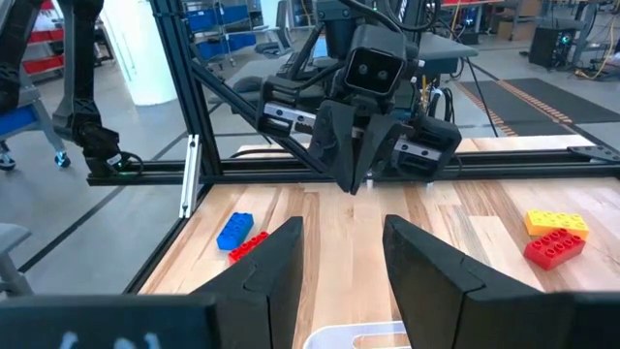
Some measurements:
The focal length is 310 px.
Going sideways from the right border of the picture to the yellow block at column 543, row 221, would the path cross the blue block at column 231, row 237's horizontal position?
No
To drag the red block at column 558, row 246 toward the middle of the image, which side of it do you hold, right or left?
Left
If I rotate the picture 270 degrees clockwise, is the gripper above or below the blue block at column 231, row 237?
Above
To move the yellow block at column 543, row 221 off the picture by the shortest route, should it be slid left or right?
Right
